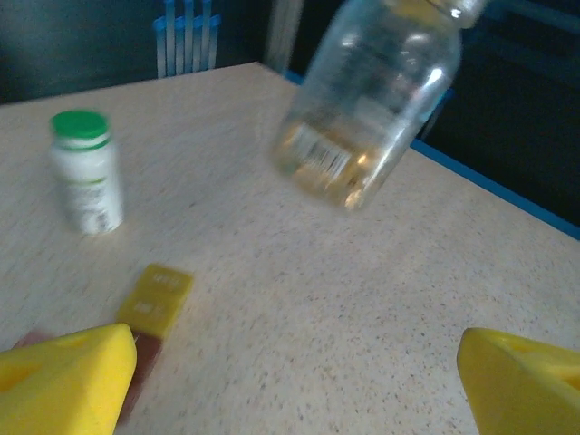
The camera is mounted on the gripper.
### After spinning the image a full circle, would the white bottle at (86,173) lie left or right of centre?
Left

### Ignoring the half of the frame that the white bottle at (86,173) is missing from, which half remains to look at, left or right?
Left

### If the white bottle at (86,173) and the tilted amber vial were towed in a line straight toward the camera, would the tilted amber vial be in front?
Yes

